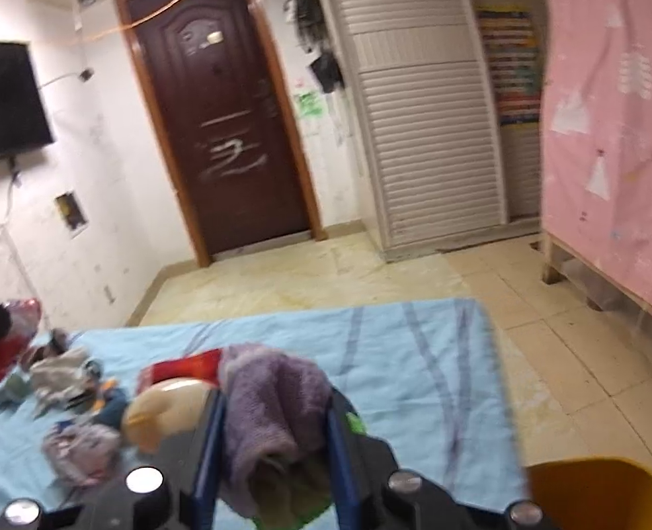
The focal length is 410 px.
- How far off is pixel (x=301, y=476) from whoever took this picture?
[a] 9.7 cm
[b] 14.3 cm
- [a] 9.7 cm
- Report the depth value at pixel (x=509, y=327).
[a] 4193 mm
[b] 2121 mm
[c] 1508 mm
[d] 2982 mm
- [c] 1508 mm
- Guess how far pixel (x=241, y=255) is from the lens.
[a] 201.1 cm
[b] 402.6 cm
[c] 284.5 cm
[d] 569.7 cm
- [c] 284.5 cm
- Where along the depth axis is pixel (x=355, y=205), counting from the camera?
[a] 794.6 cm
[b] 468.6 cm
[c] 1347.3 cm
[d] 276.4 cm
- [d] 276.4 cm
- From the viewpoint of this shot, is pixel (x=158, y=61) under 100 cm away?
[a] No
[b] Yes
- [a] No
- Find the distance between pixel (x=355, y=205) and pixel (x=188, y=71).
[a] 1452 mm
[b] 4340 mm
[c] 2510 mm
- [a] 1452 mm
